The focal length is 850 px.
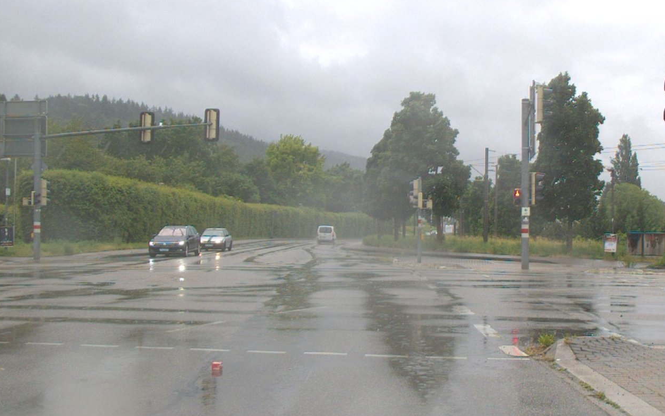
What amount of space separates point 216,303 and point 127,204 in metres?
38.8

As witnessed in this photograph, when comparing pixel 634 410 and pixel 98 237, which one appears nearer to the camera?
pixel 634 410

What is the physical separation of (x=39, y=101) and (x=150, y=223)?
18.3m

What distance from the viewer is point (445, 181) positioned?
5180cm

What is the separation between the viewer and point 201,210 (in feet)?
244

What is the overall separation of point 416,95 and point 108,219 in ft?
66.4

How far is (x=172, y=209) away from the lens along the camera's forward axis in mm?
62916

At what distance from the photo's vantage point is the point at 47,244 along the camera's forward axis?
1745 inches

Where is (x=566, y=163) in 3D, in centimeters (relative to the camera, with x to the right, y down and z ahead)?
(1246, -227, 4501)

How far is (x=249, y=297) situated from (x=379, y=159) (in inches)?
1872

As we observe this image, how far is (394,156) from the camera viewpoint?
53120 mm

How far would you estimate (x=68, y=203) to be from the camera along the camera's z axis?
160 feet

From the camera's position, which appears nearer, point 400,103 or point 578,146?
point 578,146

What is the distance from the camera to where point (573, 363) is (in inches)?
366

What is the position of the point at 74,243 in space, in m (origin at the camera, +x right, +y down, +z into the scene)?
(-13.77, 1.81, 46.37)

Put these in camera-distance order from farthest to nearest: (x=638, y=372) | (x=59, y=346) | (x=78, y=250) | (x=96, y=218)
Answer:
(x=96, y=218)
(x=78, y=250)
(x=59, y=346)
(x=638, y=372)

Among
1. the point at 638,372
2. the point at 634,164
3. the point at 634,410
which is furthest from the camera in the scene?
the point at 638,372

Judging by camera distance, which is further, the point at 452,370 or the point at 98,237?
the point at 98,237

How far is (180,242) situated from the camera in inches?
1657

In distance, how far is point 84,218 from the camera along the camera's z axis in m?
49.9

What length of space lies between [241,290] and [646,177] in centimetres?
1287

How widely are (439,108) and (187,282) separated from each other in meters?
33.8

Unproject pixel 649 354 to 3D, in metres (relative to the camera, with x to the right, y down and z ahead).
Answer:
(3.69, 1.63, 9.80)
